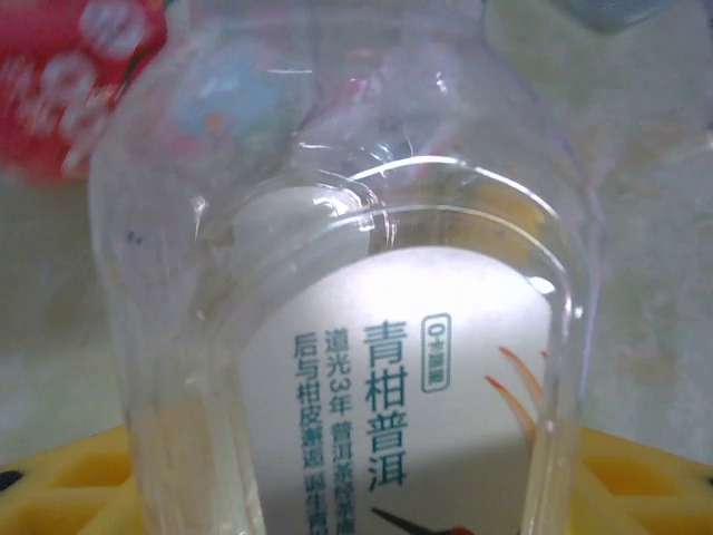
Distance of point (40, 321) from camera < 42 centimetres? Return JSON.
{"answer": true}

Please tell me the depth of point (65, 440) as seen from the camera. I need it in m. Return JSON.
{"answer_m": 0.169}

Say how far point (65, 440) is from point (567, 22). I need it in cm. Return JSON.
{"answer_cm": 46.0}

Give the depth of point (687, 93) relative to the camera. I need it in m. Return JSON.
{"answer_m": 0.468}

